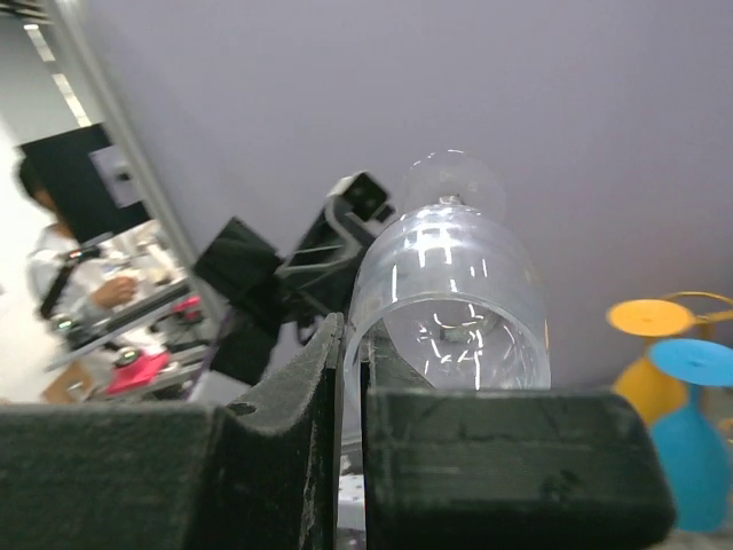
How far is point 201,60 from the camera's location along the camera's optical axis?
2.162 feet

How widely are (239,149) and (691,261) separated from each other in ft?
2.611

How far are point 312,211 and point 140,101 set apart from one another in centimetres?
31.0

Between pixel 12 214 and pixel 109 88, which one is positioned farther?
pixel 12 214

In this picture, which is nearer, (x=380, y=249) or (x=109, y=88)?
(x=380, y=249)

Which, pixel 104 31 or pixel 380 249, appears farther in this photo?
pixel 104 31

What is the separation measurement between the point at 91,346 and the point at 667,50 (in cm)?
114.5

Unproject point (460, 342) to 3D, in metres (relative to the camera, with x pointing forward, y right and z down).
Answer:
(0.158, 0.030, 0.025)

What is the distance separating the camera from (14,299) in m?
2.672

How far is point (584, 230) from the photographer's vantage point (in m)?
0.765

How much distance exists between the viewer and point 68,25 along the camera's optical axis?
60.9cm

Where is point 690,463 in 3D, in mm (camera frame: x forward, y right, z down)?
(407, 288, 175)

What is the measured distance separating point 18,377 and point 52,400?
274 mm

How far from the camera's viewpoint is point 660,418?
1.468 ft

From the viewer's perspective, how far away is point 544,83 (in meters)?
0.668

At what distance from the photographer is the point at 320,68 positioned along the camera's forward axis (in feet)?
2.168

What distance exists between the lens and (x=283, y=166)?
28.50 inches
